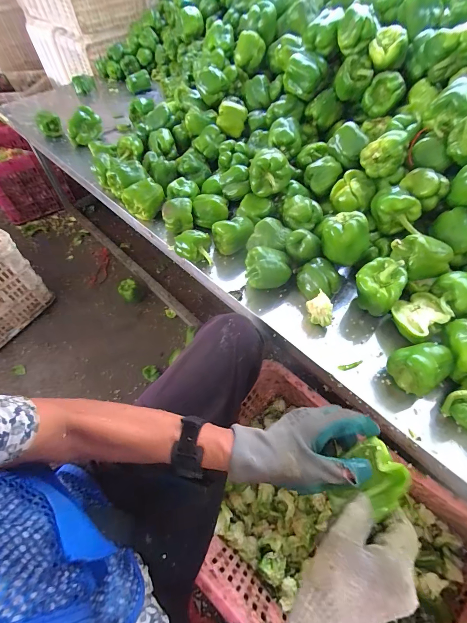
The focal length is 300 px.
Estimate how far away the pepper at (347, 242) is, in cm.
57.6
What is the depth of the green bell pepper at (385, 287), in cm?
54.6
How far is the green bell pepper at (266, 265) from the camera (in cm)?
60.4
